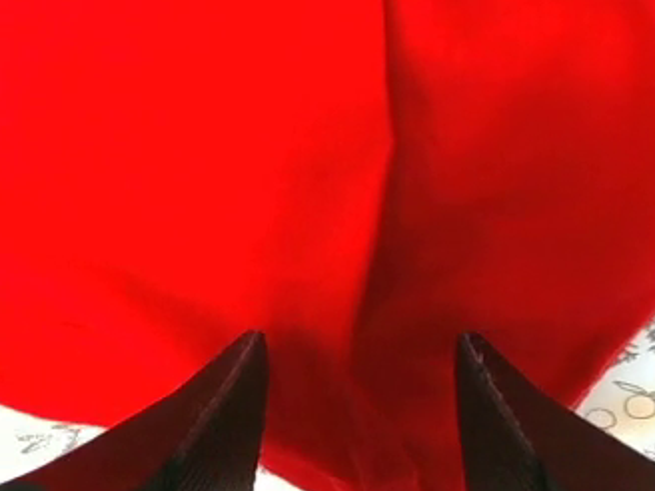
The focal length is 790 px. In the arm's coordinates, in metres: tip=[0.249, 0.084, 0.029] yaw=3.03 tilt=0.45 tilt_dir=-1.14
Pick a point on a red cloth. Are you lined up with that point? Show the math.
Red cloth: at (132, 62)
Going straight down, the gripper lands at: (369, 324)
Offset right in the picture: about -0.046 m
Offset up in the picture: about 0.049 m
Picture right, in the arm's axes = (cos(yaw), sin(yaw)) = (cos(3.03), sin(3.03)) = (-0.994, 0.111)
Picture up, in the arm's axes = (-sin(yaw), cos(yaw)) = (-0.111, -0.994)
Move = offset right * picture right + offset up * picture up = -0.046 * (-0.994, 0.111) + 0.049 * (-0.111, -0.994) = (0.040, -0.054) m
New position = tip + move = (0.249, 0.084) + (0.040, -0.054) = (0.289, 0.030) m
Length of the move = sqrt(0.040^2 + (-0.054)^2) = 0.067 m
Lined up (within 0.02 m)? 0.067 >= 0.02, so no
